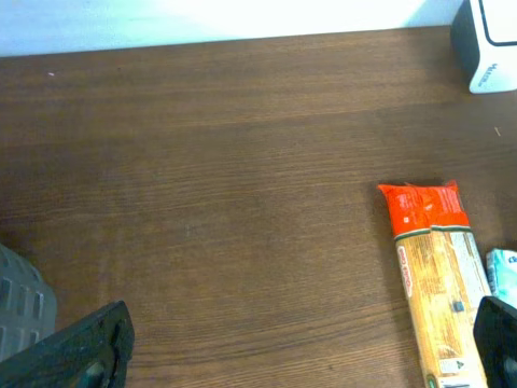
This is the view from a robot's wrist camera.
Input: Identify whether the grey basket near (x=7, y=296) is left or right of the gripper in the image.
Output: left
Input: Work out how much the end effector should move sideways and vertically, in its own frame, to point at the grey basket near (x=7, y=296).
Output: left by 21.5 cm / down by 10.3 cm
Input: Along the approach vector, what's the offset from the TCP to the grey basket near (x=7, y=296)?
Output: 12.0 cm
